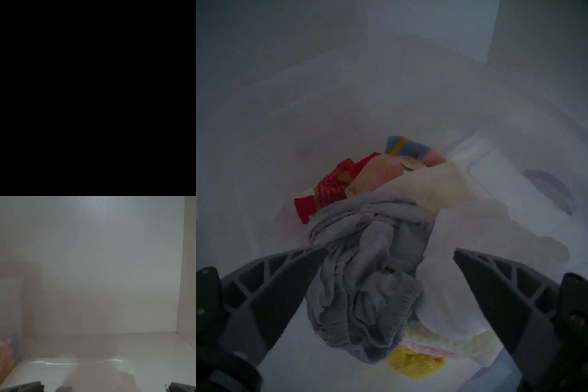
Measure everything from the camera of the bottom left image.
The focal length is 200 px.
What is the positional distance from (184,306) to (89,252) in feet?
1.212

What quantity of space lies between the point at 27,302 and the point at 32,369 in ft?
0.991

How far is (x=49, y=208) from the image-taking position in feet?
2.139

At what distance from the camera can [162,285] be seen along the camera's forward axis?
0.695 meters

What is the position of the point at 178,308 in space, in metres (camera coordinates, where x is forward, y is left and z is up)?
(0.696, -0.293, -0.047)

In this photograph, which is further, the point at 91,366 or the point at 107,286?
the point at 107,286

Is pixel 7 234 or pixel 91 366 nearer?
pixel 91 366

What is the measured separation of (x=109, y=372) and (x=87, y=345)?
0.193 meters

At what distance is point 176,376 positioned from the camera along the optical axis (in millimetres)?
420

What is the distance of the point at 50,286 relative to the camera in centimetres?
69.6

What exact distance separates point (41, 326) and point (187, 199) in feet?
2.159

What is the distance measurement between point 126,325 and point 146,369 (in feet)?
0.896

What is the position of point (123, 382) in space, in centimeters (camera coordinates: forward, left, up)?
(39.2, -5.4, -18.6)

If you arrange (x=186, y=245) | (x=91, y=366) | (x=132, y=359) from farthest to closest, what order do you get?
1. (x=186, y=245)
2. (x=132, y=359)
3. (x=91, y=366)

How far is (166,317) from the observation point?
716mm

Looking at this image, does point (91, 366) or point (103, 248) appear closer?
point (91, 366)

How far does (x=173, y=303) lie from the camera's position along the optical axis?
0.706 m

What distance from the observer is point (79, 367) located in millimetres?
461

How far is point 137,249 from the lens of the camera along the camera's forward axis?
67.3 cm

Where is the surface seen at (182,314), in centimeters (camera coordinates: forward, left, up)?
(66.6, -29.4, -6.3)

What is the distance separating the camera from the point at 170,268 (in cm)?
68.3

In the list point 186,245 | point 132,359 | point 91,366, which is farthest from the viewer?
point 186,245

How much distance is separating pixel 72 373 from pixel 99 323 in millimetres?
301
